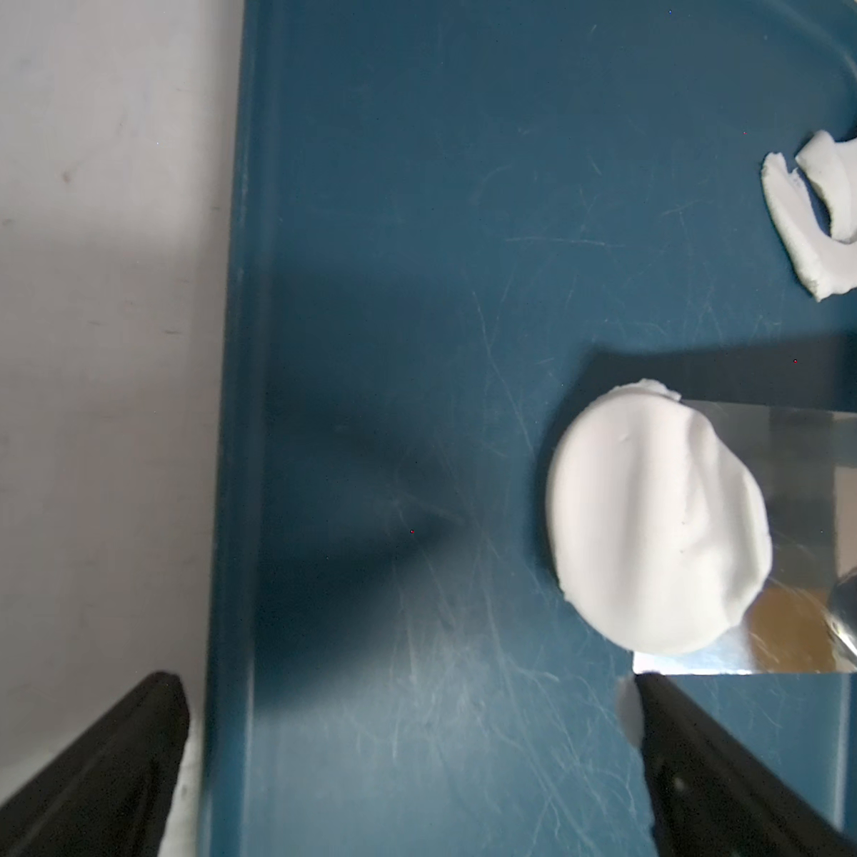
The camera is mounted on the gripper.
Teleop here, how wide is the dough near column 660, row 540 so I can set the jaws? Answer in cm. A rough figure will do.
Looks like 6cm.

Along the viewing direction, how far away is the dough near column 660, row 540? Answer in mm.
It's 135mm away.

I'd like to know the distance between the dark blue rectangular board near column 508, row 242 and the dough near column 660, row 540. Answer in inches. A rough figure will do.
Approximately 3in.

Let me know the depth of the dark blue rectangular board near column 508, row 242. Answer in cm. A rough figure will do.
Its depth is about 13cm.

